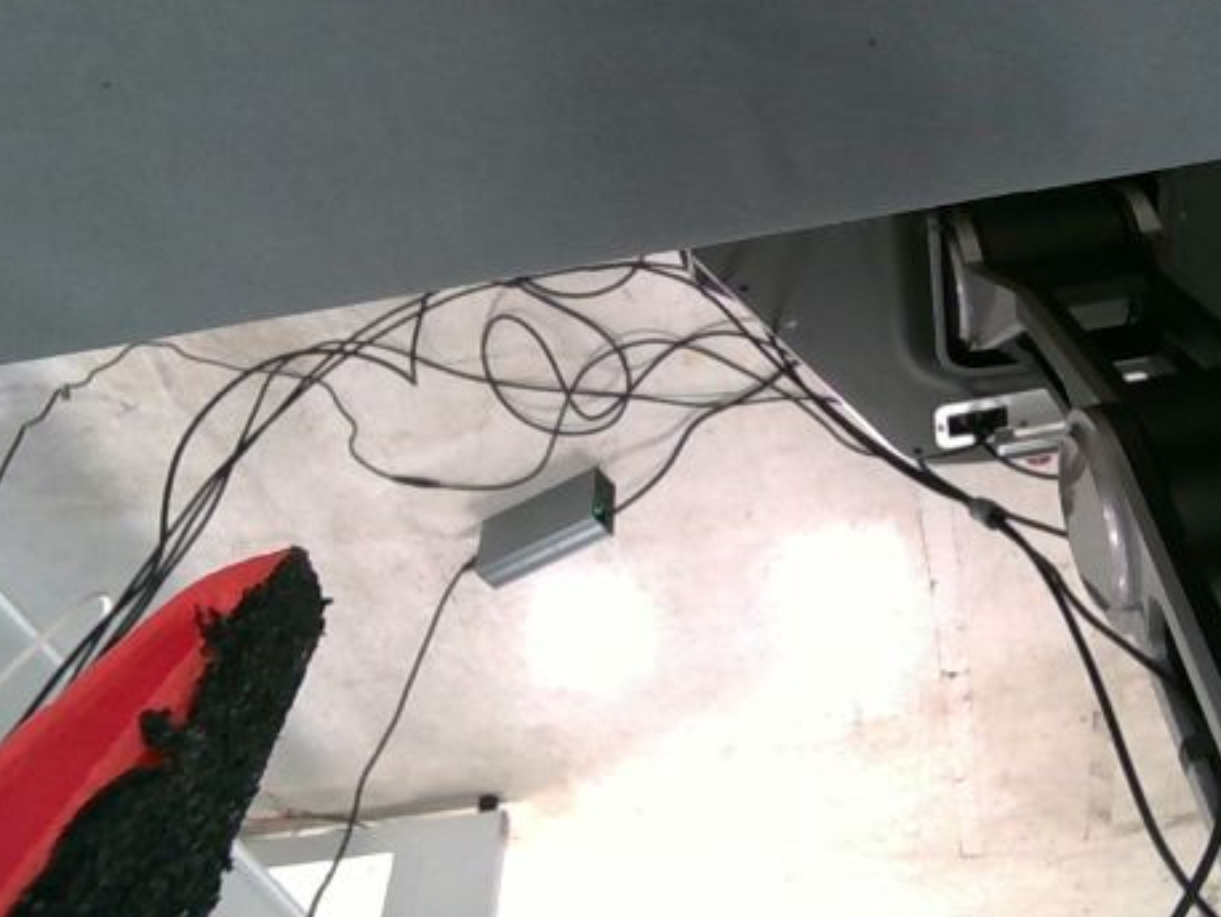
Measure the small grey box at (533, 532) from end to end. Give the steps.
Real size ≈ 20.1 cm
Endpoints: (475, 561), (614, 494)
Size in the image = √((614 − 475)² + (561 − 494)²) = 154 px
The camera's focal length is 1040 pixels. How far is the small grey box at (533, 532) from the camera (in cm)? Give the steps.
Depth = focal length × real size ÷ size in the image = 1040 × 20.1 ÷ 154 = 135.7 cm
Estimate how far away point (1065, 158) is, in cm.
22.8
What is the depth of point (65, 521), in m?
1.37
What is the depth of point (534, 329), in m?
1.20
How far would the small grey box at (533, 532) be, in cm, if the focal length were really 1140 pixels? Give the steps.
Depth = focal length × real size ÷ size in the image = 1140 × 20.1 ÷ 154 = 148.8 cm
